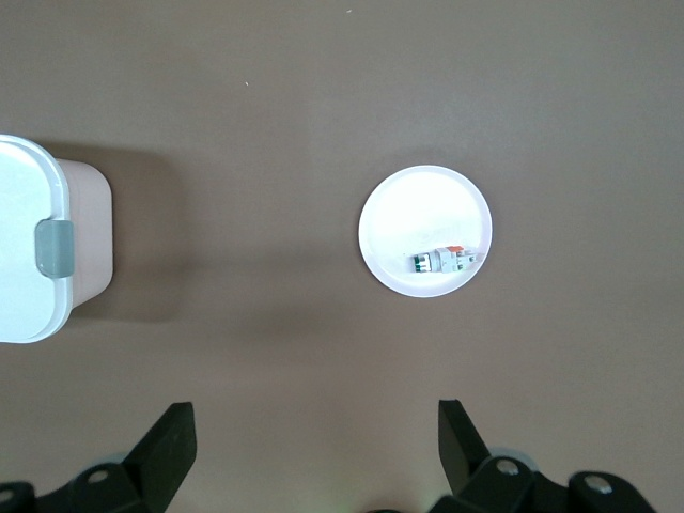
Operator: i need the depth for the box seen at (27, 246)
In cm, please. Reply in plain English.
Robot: That's 45.4 cm.
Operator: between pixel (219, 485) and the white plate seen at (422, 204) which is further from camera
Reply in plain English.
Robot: Pixel (219, 485) is further away.
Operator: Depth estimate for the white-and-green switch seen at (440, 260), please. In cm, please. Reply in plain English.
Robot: Maybe 56.4 cm.
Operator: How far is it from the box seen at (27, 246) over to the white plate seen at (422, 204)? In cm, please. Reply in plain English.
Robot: About 48.3 cm, straight-line.
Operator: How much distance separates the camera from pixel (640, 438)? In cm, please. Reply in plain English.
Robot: About 63.3 cm from the camera.
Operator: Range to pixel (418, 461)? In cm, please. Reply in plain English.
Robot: Looks like 65.5 cm.
